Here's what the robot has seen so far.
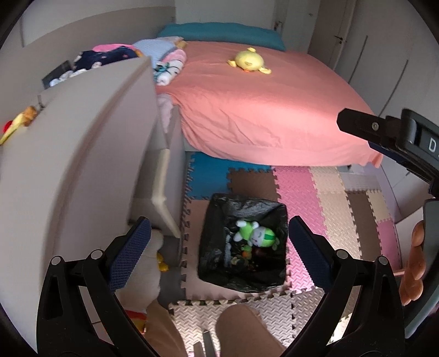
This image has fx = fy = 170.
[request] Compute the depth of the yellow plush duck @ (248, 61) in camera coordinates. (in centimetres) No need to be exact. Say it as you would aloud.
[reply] eighty-five centimetres
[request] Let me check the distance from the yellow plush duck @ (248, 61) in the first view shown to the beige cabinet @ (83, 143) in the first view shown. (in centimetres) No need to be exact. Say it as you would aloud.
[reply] one hundred two centimetres
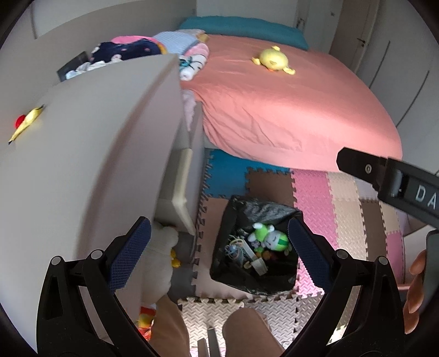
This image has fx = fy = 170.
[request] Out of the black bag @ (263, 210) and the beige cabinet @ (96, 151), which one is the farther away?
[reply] the black bag
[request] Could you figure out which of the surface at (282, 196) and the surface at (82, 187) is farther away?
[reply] the surface at (282, 196)
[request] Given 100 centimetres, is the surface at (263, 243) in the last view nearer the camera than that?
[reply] yes
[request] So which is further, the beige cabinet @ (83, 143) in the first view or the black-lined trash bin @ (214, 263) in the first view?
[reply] the black-lined trash bin
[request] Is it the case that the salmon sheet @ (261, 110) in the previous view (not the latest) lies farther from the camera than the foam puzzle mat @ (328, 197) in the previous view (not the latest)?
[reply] no
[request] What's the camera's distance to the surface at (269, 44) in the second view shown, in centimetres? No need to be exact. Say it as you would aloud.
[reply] one hundred twenty-four centimetres
